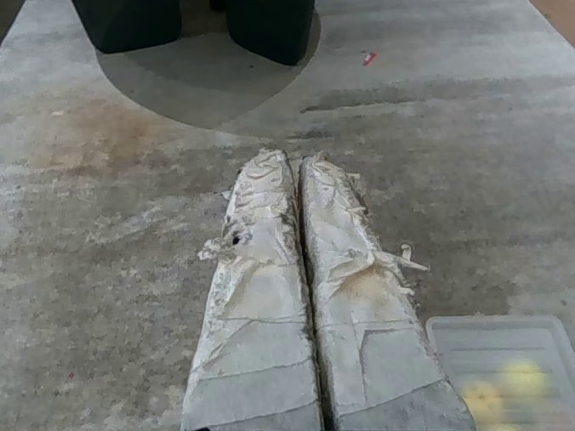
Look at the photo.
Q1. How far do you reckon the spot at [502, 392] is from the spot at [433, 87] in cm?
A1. 77.8 cm

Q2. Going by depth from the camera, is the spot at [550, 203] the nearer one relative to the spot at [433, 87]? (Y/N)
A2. Y

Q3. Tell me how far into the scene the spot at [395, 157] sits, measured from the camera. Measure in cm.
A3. 113.3 cm

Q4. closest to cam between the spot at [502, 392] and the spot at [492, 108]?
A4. the spot at [502, 392]

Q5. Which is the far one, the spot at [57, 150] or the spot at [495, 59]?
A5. the spot at [495, 59]

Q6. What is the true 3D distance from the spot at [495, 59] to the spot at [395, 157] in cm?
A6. 47.1 cm

